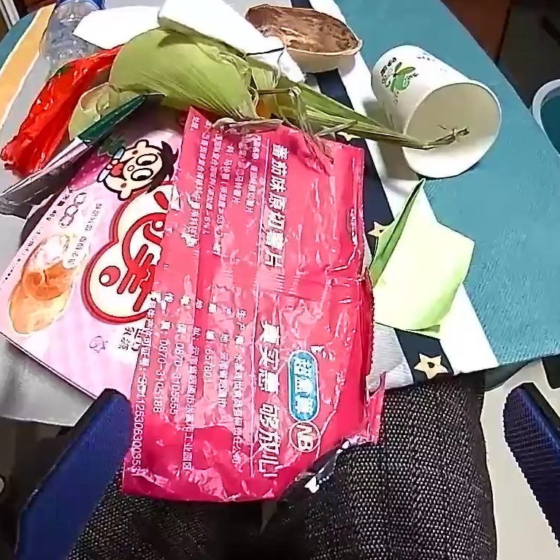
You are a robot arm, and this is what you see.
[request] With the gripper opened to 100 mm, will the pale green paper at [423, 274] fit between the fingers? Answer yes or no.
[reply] yes
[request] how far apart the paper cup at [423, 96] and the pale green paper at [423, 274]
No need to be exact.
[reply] 102 mm
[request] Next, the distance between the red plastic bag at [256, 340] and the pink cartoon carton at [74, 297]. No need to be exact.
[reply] 91 mm
